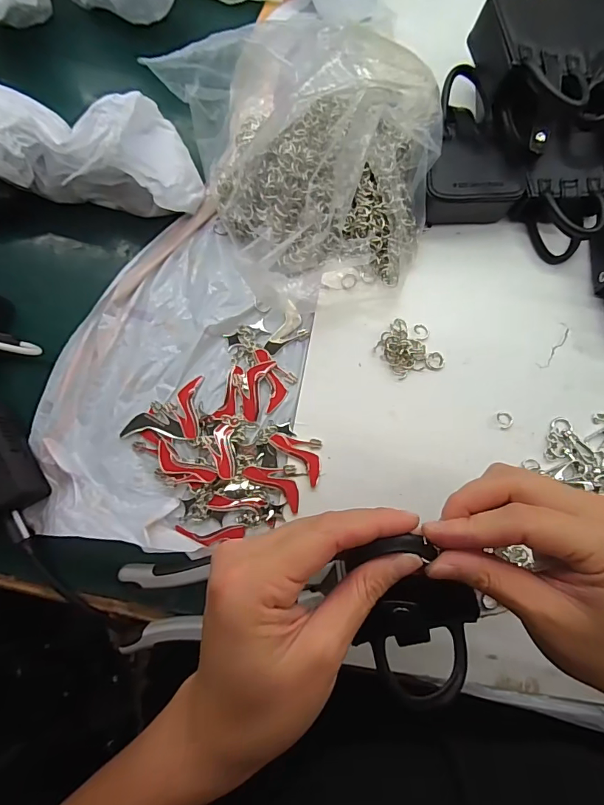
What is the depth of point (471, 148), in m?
0.30
